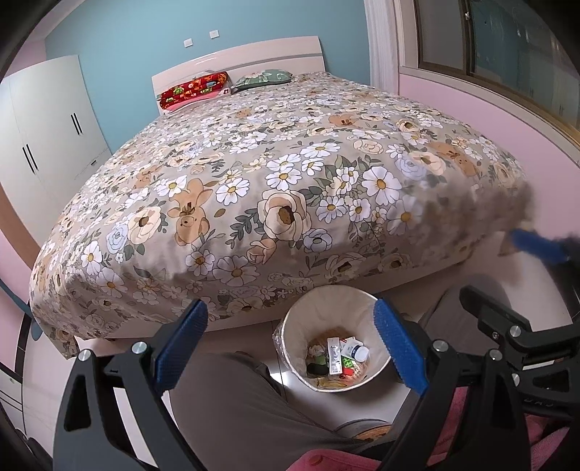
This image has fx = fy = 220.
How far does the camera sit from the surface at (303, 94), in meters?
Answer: It's roughly 1.033 m from the lens.
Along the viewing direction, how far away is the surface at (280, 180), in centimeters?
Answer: Roughly 38.1 cm from the viewpoint.
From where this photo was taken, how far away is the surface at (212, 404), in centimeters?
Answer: Maybe 20.6 cm.
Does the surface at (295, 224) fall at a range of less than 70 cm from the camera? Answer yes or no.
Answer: Yes
